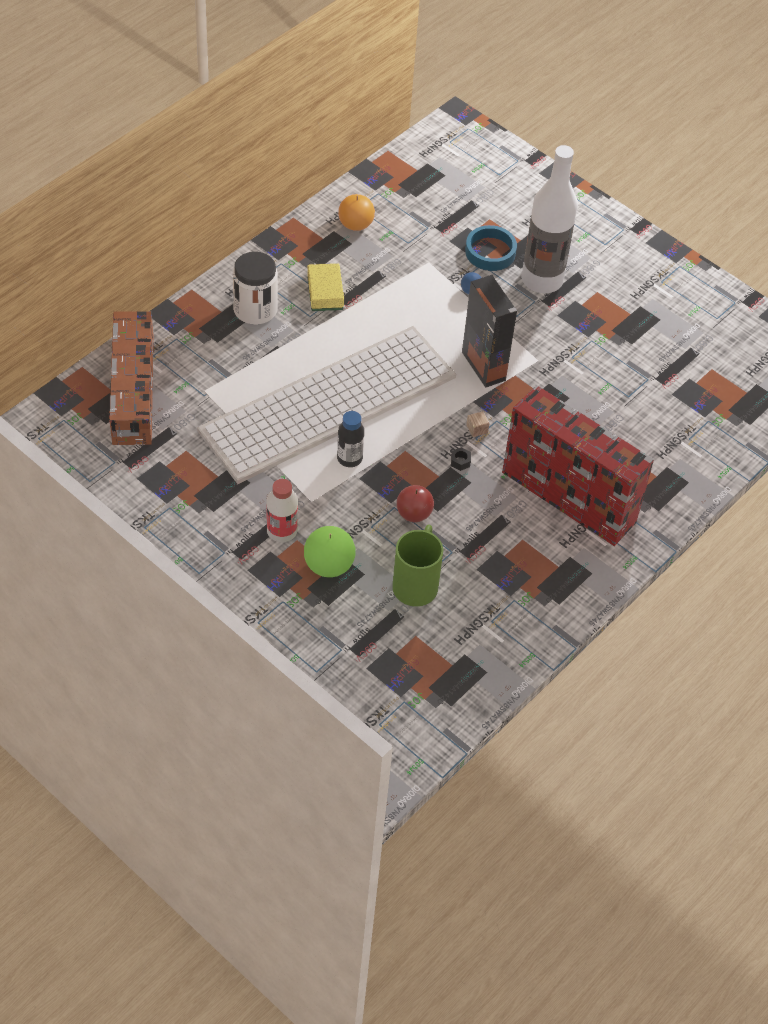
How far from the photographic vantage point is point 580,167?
4723 mm

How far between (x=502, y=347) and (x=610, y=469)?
13.71 inches

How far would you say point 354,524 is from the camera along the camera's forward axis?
285.3 centimetres

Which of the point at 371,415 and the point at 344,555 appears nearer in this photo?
the point at 344,555

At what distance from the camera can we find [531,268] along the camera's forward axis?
313.9cm

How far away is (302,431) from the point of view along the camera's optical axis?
294.1 centimetres

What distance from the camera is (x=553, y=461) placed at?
2.814 metres

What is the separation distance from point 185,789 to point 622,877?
1028mm

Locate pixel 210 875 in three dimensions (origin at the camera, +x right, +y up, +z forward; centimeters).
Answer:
(-30.5, -63.9, 312.7)

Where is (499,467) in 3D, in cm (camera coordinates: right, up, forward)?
(19.1, 7.3, 293.6)

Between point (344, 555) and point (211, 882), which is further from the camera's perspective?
point (211, 882)

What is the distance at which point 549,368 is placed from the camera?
10.069 feet

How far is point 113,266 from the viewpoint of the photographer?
124.09 inches

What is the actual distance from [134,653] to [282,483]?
1.131 ft

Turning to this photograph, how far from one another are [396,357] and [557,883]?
3.759ft

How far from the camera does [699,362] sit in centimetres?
309.4

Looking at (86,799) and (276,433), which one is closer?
(276,433)

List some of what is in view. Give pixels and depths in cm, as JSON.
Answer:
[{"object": "box", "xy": [131, 378], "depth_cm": 292.4}, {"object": "sponge", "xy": [325, 287], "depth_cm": 311.6}]
